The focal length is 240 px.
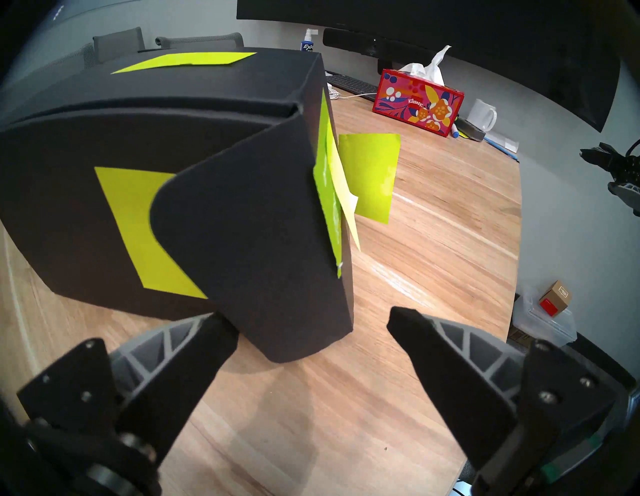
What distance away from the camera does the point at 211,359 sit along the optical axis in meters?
0.091

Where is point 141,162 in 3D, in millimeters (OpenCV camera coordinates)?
(-62, -29, 77)

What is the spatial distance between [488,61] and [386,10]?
0.408 metres

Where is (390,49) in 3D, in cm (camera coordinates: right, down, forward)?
(26.7, -72.3, 79.1)

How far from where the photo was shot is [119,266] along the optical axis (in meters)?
0.126

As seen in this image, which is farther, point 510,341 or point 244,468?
point 510,341

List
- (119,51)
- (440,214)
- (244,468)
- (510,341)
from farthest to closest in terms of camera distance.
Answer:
(119,51)
(510,341)
(440,214)
(244,468)

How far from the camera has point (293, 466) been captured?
125mm

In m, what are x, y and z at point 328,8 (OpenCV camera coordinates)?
(0.043, -0.966, 0.827)

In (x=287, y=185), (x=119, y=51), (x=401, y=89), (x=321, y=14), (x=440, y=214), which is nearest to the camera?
(x=287, y=185)

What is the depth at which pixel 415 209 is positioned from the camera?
338 mm

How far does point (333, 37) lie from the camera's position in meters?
0.870

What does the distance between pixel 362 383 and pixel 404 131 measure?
61.6 cm

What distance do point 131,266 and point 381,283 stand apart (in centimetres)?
20.0

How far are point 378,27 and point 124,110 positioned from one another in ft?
3.589

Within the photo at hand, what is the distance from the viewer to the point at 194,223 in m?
0.067

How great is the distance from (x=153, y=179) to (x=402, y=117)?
2.386 feet

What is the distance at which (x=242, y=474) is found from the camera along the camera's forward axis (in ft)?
0.384

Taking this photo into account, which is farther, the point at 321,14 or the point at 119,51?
the point at 119,51

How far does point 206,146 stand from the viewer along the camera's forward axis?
72mm

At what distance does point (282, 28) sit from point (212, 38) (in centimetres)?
39.8

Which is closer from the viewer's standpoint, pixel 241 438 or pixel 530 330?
pixel 241 438

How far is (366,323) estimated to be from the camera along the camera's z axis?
0.201 metres
